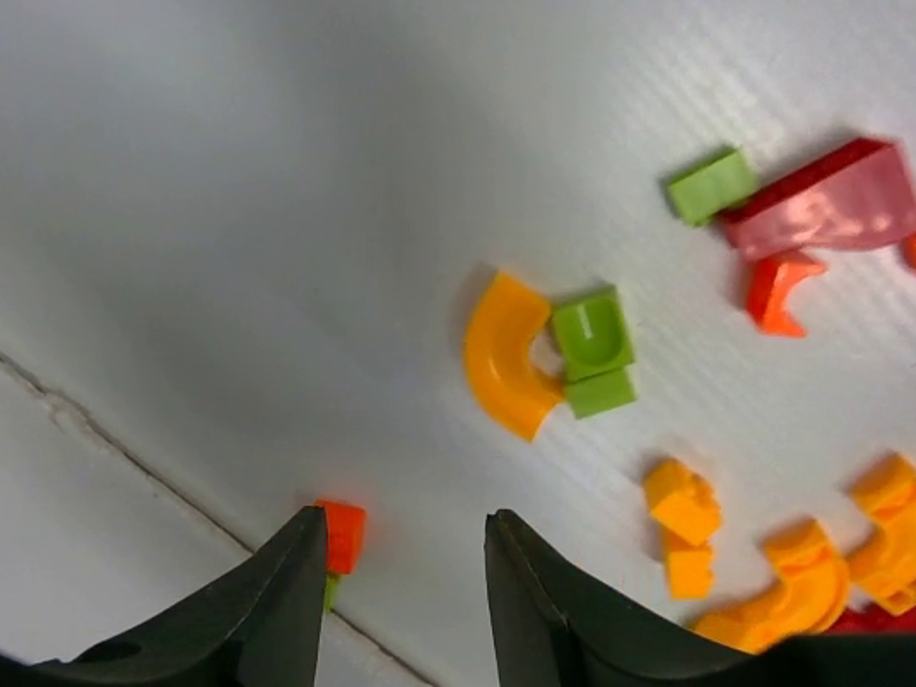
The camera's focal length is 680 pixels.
Input: Assuming x increases rightward, does the small green brick at <715, 187> have a smaller x-coordinate than the image's centre pixel?
Output: no
Input: On a mirror-reversed display of this view, which side of the small green brick at <715, 187> would the yellow arch at <516, 393> show up on, right or left?
Output: right
Input: Suppose the image is rotated so its right edge becomes the top edge. Would the yellow arch at <516, 393> be above or below the red lego brick at <851, 200>?
Output: below
Input: To approach the red lego brick at <851, 200> from its side facing toward the gripper, should you come in from the left or right, in the camera's view?
Output: left
